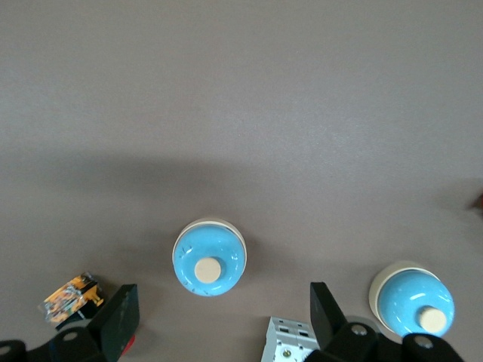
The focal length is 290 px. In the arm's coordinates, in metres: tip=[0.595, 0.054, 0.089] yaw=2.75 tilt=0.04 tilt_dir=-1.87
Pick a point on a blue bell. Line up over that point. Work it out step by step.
Blue bell: pixel (208, 258)
Where the gripper would land: (229, 251)
Error right in the image ~ -0.015 m
Error up in the image ~ -0.003 m
Image right, in the arm's axes = (cos(yaw), sin(yaw)) = (cos(2.75), sin(2.75)) = (-0.924, 0.382)
Image up, in the arm's axes = (-sin(yaw), cos(yaw)) = (-0.382, -0.924)
Move = error right * image right + error up * image up = -0.015 * (-0.924, 0.382) + (-0.003) * (-0.382, -0.924) = (0.015, -0.003) m
Target = tip + move = (0.595, 0.054) + (0.015, -0.003) = (0.610, 0.051) m
Length of the move = sqrt(0.015**2 + (-0.003)**2) = 0.015 m
Lined up before the move (within 0.02 m)? 0.015 < 0.02, so yes
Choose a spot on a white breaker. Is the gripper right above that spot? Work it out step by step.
White breaker: pixel (291, 344)
Where the gripper would land: (229, 251)
Error right in the image ~ 0.049 m
Error up in the image ~ -0.074 m
Image right, in the arm's axes = (cos(yaw), sin(yaw)) = (cos(2.75), sin(2.75)) = (-0.924, 0.382)
Image up, in the arm's axes = (-sin(yaw), cos(yaw)) = (-0.382, -0.924)
Move = error right * image right + error up * image up = 0.049 * (-0.924, 0.382) + (-0.074) * (-0.382, -0.924) = (-0.017, 0.087) m
Target = tip + move = (0.595, 0.054) + (-0.017, 0.087) = (0.578, 0.141) m
Length of the move = sqrt((-0.017)**2 + 0.087**2) = 0.089 m
Lined up (within 0.02 m)? 0.089 >= 0.02, so no
